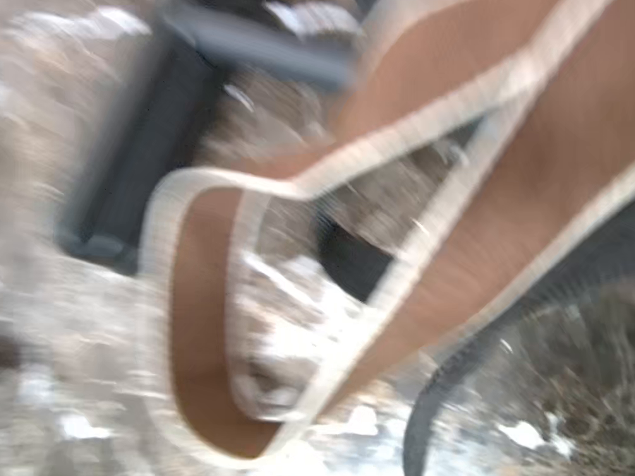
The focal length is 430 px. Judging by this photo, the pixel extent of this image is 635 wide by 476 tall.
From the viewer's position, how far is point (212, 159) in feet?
0.802

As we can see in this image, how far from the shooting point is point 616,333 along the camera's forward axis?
123mm

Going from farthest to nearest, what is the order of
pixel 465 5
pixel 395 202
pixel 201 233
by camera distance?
pixel 201 233, pixel 395 202, pixel 465 5

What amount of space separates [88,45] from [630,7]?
33.4cm

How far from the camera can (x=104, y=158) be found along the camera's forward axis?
0.746 feet

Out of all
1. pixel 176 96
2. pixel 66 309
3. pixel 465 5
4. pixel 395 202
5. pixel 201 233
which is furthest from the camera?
pixel 66 309

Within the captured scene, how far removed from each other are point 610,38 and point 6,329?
13.18 inches

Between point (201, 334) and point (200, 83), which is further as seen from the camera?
point (200, 83)

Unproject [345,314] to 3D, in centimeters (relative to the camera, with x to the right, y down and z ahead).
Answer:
(1.3, 3.1, 17.9)

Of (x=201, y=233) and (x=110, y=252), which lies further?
(x=110, y=252)

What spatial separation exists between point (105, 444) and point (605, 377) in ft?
0.765

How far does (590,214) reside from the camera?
9.4cm

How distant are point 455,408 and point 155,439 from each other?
14.7cm

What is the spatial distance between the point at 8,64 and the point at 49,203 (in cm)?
13.0

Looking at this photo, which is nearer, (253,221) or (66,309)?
(253,221)

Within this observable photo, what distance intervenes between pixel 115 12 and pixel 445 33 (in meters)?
0.271

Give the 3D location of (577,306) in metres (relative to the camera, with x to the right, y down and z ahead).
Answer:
(0.091, 0.022, 0.131)

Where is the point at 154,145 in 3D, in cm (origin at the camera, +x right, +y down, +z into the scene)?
(-7.5, -4.1, 23.5)

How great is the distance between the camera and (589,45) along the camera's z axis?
8.1 centimetres

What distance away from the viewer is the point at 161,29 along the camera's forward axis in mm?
225

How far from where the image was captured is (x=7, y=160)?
0.343m

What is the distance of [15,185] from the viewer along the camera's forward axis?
13.03 inches

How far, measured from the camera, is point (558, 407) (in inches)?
5.02
